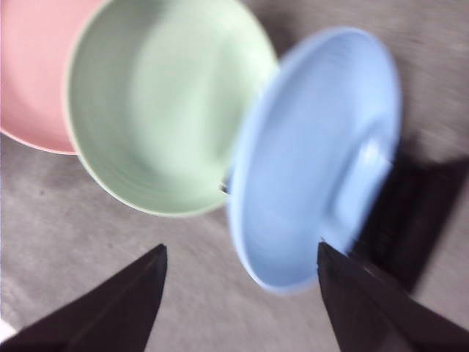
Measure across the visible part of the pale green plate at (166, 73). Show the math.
Real span ≈ 16.2 cm
Opposite edges: (72, 59), (239, 125)
Span in pixels = √((239 − 72)² + (125 − 59)²) = 180 px
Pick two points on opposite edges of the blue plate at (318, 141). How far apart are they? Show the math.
Real span ≈ 18.6 cm
Opposite edges: (253, 277), (370, 34)
Span in pixels = √((370 − 253)² + (277 − 34)²) = 270 px
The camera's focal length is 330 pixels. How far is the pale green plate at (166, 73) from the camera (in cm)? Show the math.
Distance from the camera = focal length × real span / span in pixels = 330 × 16.2 / 180 = 29.7 cm
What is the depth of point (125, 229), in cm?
37.5
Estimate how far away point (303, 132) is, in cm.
25.6
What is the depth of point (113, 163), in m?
0.273
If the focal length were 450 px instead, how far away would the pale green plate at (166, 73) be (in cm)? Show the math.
Distance from the camera = focal length × real span / span in pixels = 450 × 16.2 / 180 = 40.5 cm
